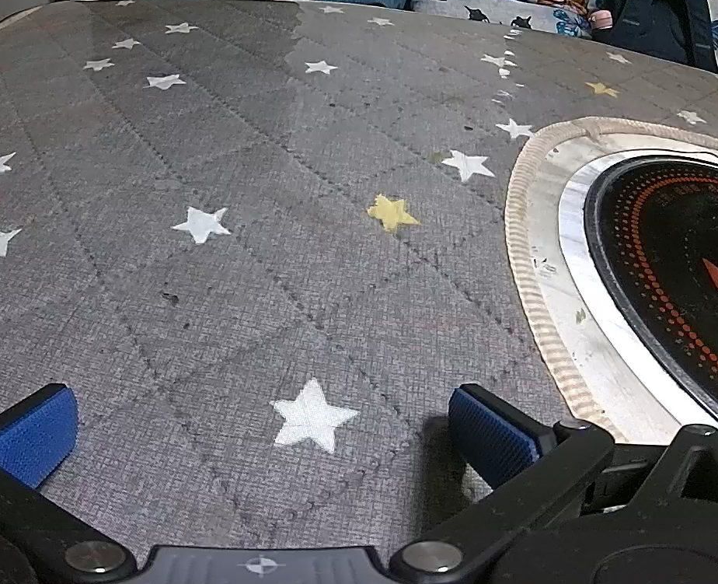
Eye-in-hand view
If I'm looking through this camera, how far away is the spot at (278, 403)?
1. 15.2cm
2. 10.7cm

1

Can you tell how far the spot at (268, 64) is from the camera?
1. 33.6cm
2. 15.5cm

1

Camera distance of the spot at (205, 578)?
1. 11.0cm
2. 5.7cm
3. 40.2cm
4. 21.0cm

2

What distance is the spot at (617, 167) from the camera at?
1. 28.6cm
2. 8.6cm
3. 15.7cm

1

